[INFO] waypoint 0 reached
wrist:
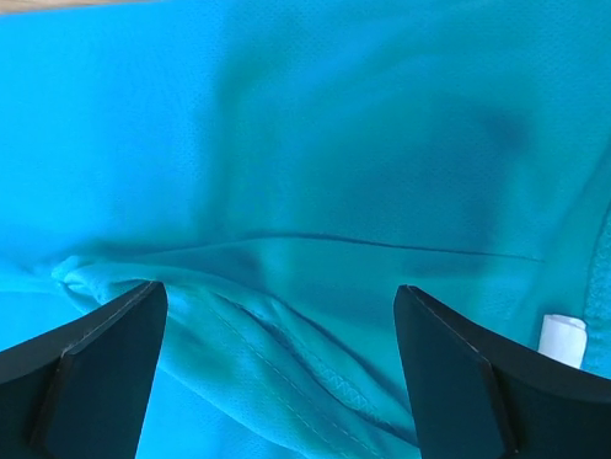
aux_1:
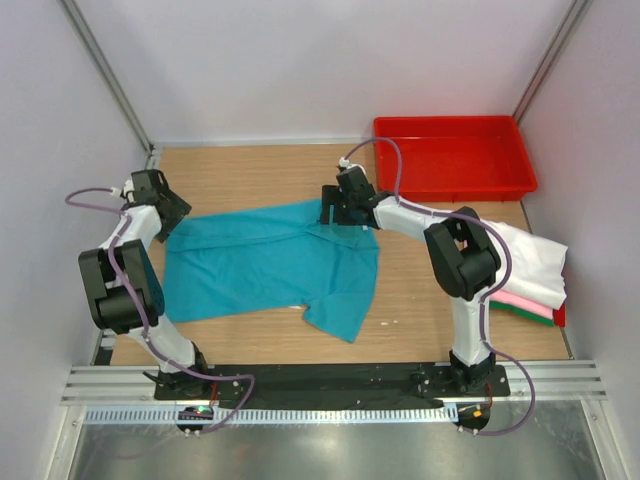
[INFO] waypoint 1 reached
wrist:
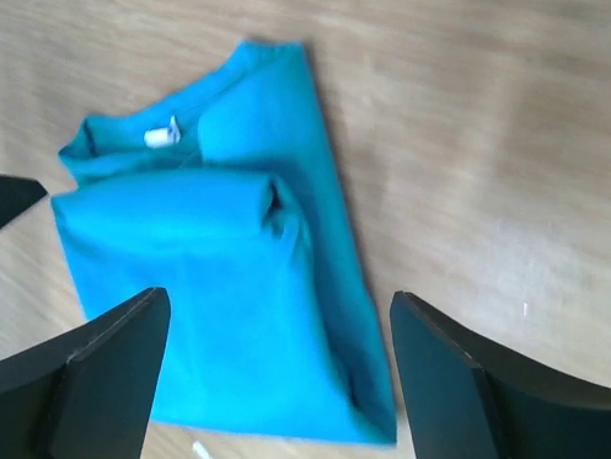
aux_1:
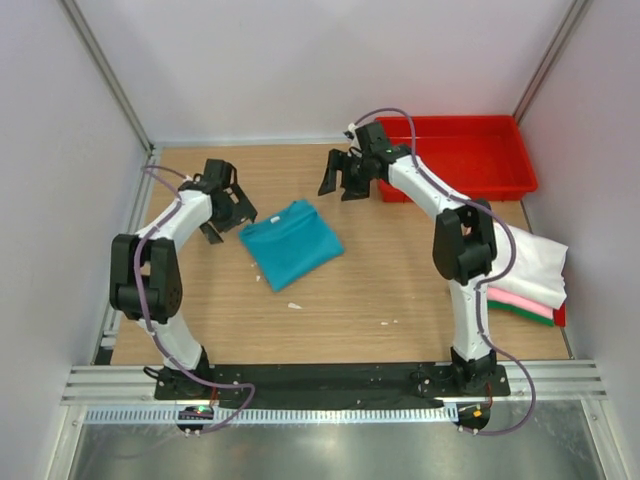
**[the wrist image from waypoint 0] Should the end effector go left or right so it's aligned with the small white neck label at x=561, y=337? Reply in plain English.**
Looks like right.

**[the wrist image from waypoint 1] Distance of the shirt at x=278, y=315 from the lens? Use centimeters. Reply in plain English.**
Its depth is about 24.0 cm.

